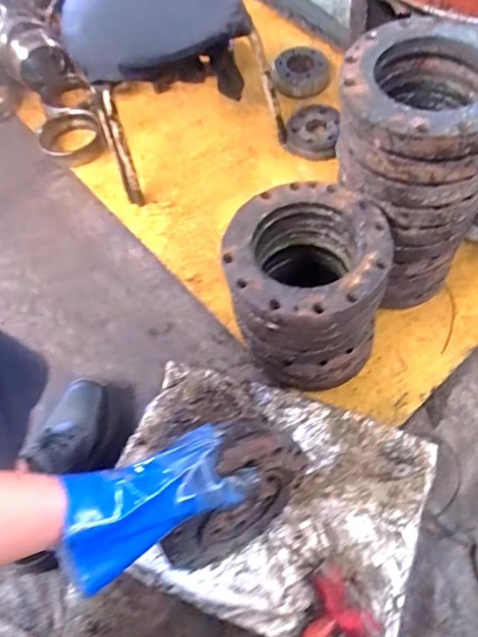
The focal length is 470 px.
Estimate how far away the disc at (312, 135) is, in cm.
97.1
